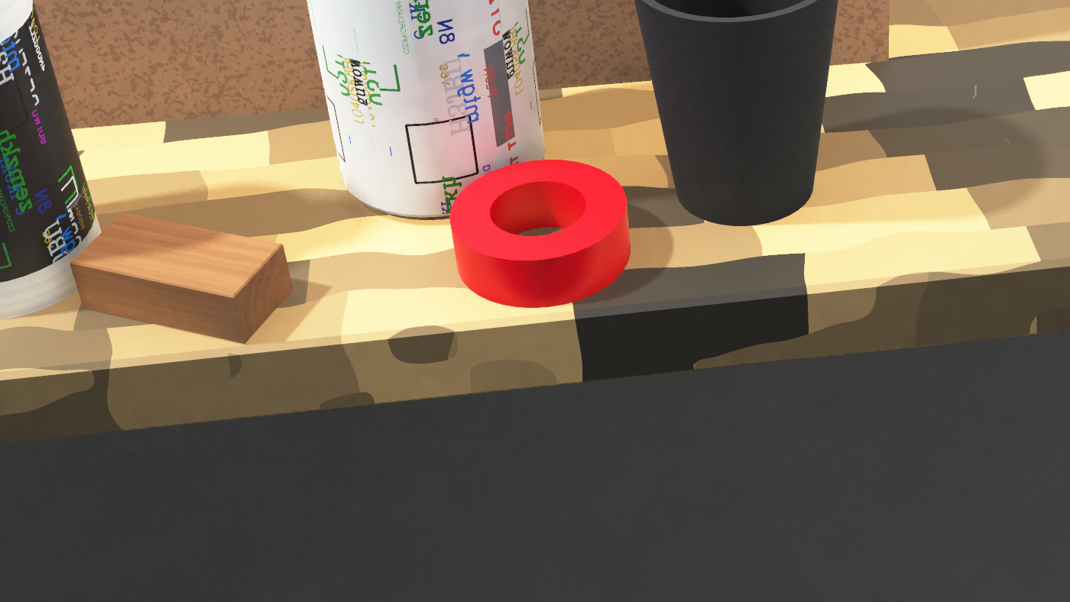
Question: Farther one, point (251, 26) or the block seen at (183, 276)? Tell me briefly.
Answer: Point (251, 26).

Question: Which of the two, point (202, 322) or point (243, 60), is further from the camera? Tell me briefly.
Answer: Point (243, 60), by depth.

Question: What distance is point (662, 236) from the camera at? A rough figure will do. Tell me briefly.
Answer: Approximately 62 centimeters.

